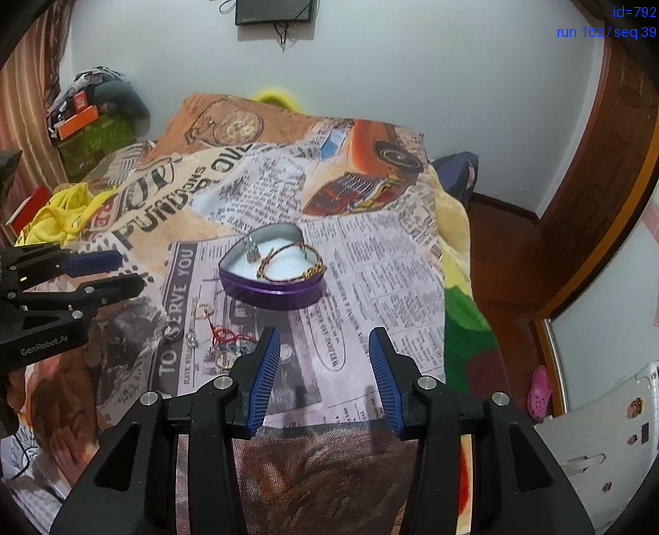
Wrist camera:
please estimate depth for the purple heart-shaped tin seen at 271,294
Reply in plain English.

By my estimate, the purple heart-shaped tin seen at 271,294 is 8.6 inches from the camera.

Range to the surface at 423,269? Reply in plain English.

The surface at 423,269 is at a depth of 11.2 inches.

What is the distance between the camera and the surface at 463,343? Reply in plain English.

The surface at 463,343 sits 8.7 inches from the camera.

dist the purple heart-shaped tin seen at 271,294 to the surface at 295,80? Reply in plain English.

The distance separating the purple heart-shaped tin seen at 271,294 and the surface at 295,80 is roughly 53.4 inches.

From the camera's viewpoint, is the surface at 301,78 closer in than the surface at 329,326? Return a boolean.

false

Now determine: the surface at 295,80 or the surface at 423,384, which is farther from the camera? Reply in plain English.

Of the surface at 295,80 and the surface at 423,384, the more remote from the camera is the surface at 295,80.

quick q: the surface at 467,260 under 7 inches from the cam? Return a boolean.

false

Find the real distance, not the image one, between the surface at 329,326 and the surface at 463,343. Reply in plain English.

The distance separating the surface at 329,326 and the surface at 463,343 is roughly 5.4 inches.

